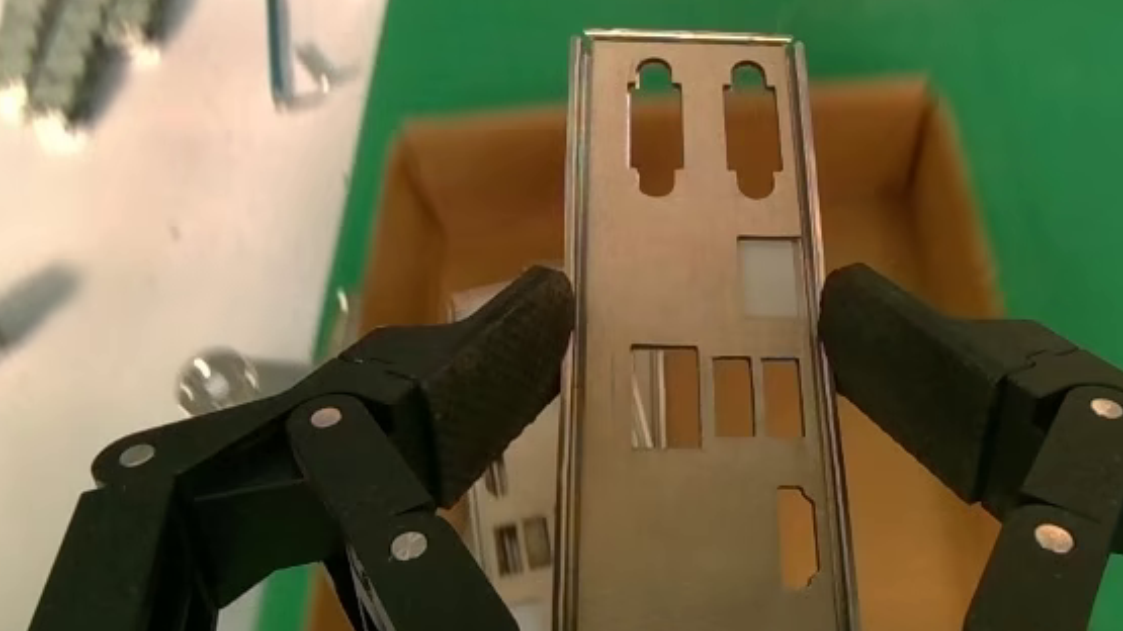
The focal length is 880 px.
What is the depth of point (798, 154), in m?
0.179
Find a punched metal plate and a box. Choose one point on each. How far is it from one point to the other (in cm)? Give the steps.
Punched metal plate: at (686, 518), depth ≈ 14.8 cm
Box: at (472, 187), depth ≈ 30.8 cm
Difference across the image ≈ 9.2 cm
Depth difference = 30.8 - 14.8 = 16.0 cm
Total distance = sqrt(difference across the image^2 + depth difference^2) = sqrt(9.2^2 + 16.0^2) = 18.5 cm
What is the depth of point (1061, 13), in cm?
35.7
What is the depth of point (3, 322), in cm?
46.2
